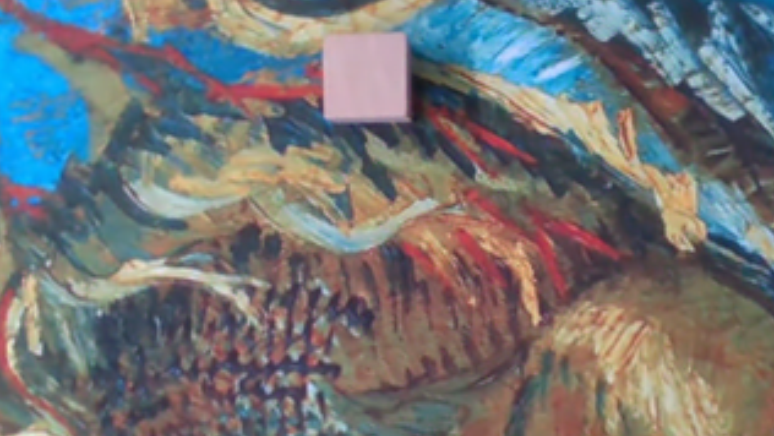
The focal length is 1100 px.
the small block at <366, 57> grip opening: 3.0 centimetres
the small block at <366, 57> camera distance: 38.5 centimetres
